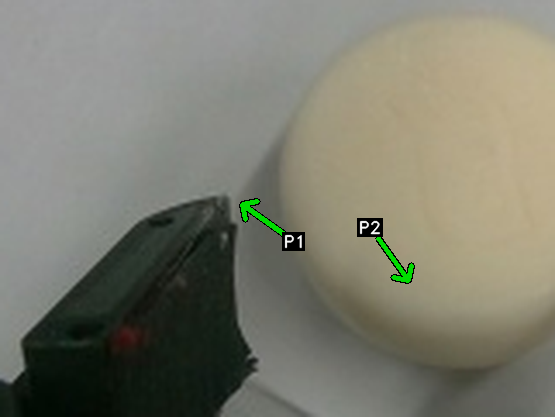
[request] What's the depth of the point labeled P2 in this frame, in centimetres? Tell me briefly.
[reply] Around 12.5 centimeters.
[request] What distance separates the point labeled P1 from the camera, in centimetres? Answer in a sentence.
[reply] Its depth is about 17.3 centimeters.
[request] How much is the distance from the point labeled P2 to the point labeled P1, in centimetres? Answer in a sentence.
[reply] They're about 5.8 centimeters apart.
